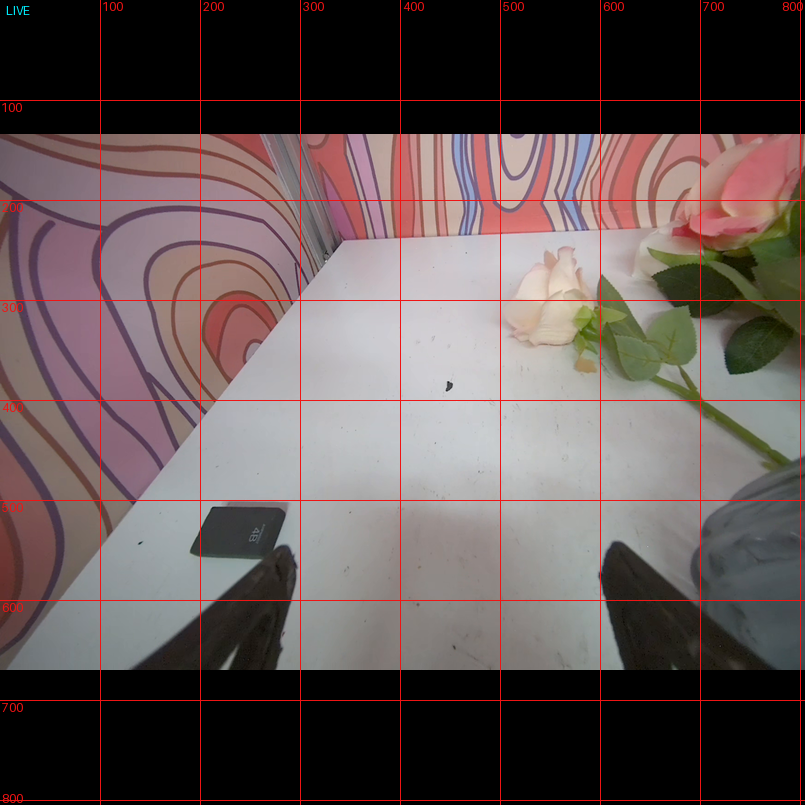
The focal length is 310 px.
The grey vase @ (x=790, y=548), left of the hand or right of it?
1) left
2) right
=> 2
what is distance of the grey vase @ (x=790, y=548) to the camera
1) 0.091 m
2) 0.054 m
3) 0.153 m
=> 1
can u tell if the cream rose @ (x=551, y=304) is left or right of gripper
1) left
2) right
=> 2
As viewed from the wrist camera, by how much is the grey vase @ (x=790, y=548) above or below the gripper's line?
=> up: 0.007 m
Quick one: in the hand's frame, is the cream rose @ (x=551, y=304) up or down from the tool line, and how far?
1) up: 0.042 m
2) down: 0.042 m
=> 1
